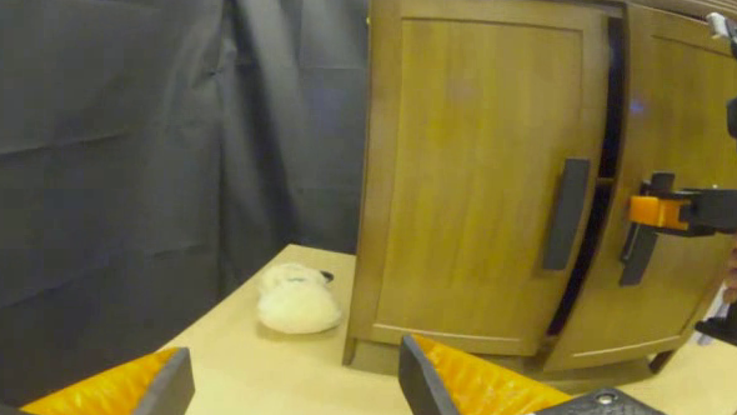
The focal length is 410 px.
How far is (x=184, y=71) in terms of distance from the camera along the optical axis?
1.051 m

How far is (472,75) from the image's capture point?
1.489ft

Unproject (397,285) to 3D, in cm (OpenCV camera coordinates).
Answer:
(4.5, 12.8, 56.8)

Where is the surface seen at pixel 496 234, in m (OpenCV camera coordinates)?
(0.171, 0.045, 0.515)

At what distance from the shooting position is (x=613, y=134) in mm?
454

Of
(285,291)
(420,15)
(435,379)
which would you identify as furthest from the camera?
(285,291)

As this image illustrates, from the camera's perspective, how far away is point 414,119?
485 mm

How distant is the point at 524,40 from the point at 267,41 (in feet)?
3.148

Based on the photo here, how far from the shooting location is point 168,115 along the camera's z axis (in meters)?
1.028

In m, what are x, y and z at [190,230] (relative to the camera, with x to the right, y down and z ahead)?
(-0.559, 0.098, 1.183)

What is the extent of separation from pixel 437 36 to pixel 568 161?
23.5 cm

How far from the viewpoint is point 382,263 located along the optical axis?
0.562m

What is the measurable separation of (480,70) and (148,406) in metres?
0.483

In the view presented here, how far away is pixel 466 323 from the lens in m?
0.568

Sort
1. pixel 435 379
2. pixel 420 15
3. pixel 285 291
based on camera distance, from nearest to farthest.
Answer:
1. pixel 435 379
2. pixel 420 15
3. pixel 285 291

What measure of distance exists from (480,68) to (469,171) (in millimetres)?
146

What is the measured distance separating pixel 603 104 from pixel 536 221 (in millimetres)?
191

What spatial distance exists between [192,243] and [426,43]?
105.0 cm

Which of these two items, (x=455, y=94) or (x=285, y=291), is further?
(x=285, y=291)

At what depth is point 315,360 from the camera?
2.024 ft

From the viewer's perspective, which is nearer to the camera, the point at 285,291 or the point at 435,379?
the point at 435,379

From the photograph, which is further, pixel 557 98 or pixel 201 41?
pixel 201 41

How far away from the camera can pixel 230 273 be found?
4.659 ft
